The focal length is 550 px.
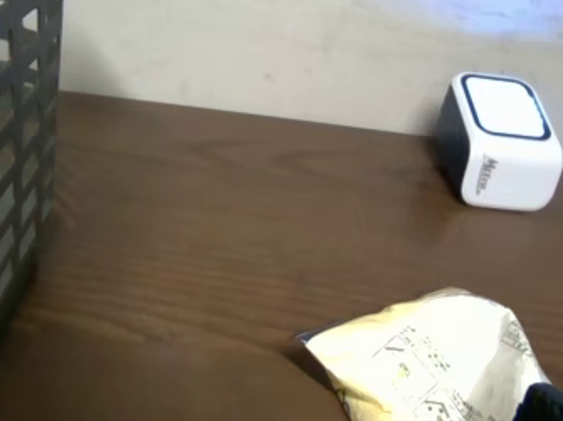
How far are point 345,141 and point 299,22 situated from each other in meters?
0.126

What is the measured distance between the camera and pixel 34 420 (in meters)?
0.245

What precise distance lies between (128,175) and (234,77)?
18.4cm

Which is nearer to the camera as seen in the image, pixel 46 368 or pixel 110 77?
pixel 46 368

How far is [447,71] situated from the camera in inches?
22.74

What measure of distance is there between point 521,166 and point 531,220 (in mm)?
53

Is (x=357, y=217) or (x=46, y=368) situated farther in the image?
(x=357, y=217)

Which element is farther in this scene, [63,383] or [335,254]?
[335,254]

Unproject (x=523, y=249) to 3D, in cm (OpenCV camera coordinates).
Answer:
(19.4, 3.1, 45.0)

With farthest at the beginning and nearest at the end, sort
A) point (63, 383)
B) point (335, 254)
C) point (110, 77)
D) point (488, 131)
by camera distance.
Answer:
point (110, 77) > point (488, 131) > point (335, 254) > point (63, 383)

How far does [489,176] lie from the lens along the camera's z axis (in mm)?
477

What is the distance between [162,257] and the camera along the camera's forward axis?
0.363 metres

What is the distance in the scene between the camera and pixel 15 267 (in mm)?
289

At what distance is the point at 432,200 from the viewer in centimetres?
49.3

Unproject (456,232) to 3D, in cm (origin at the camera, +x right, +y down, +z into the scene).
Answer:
(14.2, 1.8, 45.5)

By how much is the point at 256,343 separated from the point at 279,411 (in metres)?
0.048

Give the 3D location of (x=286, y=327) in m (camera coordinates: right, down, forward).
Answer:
(0.003, 0.071, 0.328)

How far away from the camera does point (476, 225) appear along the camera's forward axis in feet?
1.538

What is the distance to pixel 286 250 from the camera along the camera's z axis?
39.4cm

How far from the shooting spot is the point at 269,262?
0.379 m

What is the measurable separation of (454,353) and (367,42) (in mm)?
375

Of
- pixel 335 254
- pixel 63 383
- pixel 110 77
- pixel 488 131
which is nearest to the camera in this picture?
pixel 63 383

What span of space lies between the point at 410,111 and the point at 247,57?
0.604 ft
